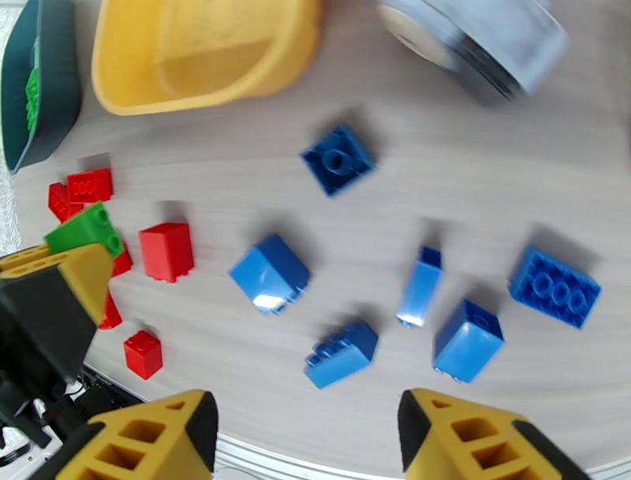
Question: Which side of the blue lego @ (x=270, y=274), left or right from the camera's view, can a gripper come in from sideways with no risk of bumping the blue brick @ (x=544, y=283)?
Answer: left

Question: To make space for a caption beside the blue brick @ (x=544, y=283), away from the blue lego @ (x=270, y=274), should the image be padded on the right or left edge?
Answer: right

